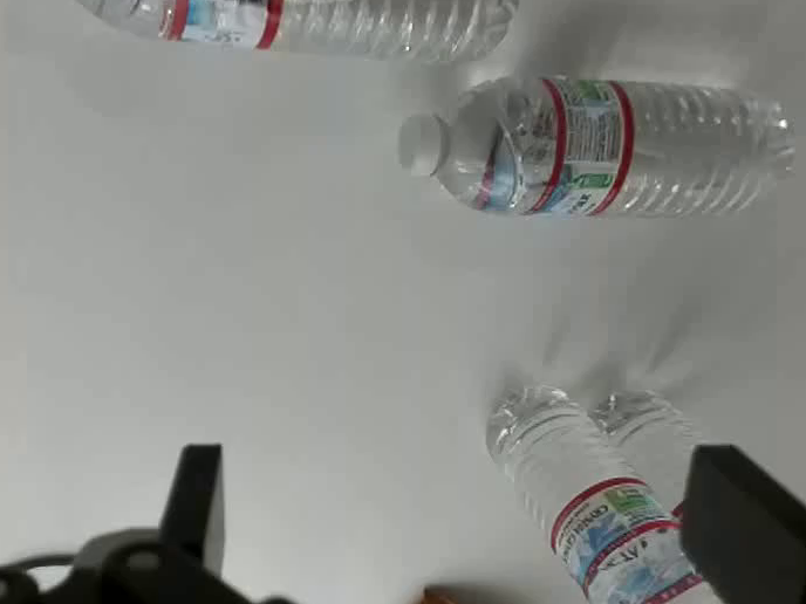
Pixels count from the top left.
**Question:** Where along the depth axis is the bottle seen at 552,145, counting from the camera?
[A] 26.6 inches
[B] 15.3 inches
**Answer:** [B] 15.3 inches

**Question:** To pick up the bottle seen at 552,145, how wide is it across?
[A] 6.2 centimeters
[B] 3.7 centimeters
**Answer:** [A] 6.2 centimeters

